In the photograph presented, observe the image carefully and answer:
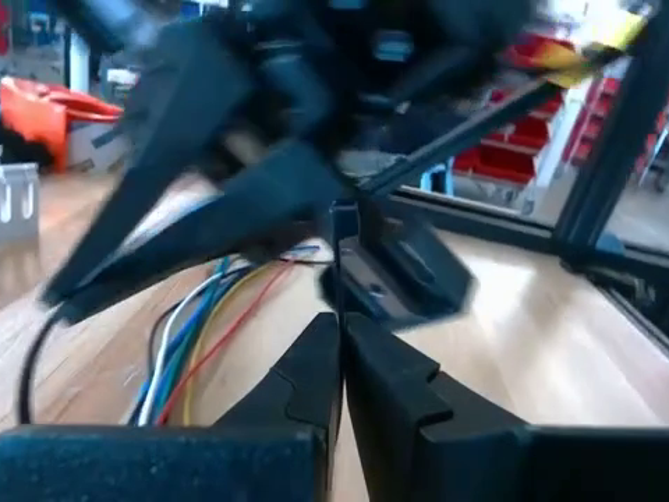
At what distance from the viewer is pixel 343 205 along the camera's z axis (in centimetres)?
13.5

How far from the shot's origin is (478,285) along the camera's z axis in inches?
15.89

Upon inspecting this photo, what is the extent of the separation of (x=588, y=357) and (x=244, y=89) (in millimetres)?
308

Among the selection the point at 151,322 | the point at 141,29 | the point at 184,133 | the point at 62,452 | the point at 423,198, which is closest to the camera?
the point at 62,452

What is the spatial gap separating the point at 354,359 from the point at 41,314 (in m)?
0.203

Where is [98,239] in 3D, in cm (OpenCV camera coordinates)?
(-6.0, -0.3, 11.0)

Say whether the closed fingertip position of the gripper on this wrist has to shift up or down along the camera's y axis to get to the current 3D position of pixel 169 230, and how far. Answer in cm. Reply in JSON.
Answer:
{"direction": "up", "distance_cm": 2.6}

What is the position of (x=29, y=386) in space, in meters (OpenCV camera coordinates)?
(-0.127, 0.057, 0.175)

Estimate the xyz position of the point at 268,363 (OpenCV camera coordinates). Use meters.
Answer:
(-0.035, 0.058, 0.230)

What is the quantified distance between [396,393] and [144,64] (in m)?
0.115

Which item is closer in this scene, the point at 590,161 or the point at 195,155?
the point at 195,155

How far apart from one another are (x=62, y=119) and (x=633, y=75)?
0.543 metres

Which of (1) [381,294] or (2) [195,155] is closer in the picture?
(2) [195,155]

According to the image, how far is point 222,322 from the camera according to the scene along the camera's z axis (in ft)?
0.831

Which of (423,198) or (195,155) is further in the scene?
(423,198)

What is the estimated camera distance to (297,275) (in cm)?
33.3

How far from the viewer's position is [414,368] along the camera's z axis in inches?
2.95

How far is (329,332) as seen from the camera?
91 mm

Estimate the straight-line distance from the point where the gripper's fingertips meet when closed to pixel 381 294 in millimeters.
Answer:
58

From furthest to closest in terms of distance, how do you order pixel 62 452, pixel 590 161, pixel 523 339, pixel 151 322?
pixel 590 161
pixel 523 339
pixel 151 322
pixel 62 452

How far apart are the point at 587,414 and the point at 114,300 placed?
0.845ft

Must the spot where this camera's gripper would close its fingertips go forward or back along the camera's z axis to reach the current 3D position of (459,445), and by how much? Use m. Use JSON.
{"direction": "back", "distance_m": 0.062}

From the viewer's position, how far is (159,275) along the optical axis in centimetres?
11.7

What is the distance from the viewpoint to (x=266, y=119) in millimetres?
139

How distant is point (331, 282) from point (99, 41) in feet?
0.390

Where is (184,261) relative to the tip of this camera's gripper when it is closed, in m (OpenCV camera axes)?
(-0.041, -0.017, 0.011)

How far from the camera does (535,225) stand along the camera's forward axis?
55.4cm
